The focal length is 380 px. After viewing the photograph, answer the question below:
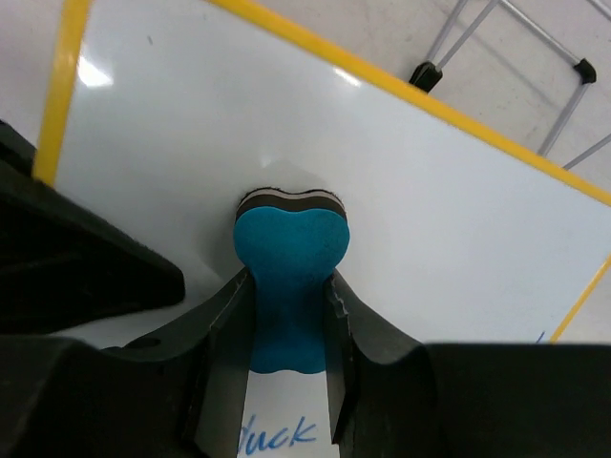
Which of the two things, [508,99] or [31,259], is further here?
[508,99]

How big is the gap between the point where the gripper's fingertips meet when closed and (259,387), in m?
0.059

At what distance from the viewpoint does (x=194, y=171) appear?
129 millimetres

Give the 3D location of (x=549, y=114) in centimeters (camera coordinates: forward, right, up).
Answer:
(36.5, 24.0, 11.8)

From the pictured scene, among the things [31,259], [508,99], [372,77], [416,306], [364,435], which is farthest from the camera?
[508,99]

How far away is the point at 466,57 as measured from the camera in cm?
34.5

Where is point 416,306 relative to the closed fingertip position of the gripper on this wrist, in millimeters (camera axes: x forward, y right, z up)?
(36, 61, -19)

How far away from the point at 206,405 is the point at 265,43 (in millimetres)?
106

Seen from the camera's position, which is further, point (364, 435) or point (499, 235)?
point (499, 235)

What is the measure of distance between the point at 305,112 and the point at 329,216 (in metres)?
0.040

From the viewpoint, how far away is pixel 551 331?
0.759 feet

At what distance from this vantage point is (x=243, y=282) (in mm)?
123

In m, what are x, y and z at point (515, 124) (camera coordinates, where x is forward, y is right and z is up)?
(0.360, 0.204, 0.107)

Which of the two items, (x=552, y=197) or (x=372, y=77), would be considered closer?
(x=372, y=77)

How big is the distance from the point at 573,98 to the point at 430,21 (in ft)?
0.545

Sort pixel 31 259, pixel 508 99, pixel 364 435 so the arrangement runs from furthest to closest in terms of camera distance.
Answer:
1. pixel 508 99
2. pixel 31 259
3. pixel 364 435

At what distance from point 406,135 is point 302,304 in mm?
77

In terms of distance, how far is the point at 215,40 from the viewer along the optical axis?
0.378ft

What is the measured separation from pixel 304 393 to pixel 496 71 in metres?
0.341

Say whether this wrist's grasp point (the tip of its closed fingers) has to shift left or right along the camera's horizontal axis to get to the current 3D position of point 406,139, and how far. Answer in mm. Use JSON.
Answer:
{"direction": "right", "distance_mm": 46}

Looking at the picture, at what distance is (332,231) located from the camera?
122 millimetres

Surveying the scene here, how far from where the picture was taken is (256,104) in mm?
127

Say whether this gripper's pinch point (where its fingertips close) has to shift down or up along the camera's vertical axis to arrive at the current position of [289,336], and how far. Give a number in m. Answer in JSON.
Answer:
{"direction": "down", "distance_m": 0.020}

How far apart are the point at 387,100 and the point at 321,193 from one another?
0.144 ft

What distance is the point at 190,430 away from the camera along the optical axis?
0.066 m

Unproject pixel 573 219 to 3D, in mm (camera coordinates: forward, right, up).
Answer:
(202, 146, 8)

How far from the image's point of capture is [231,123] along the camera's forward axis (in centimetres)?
12.7
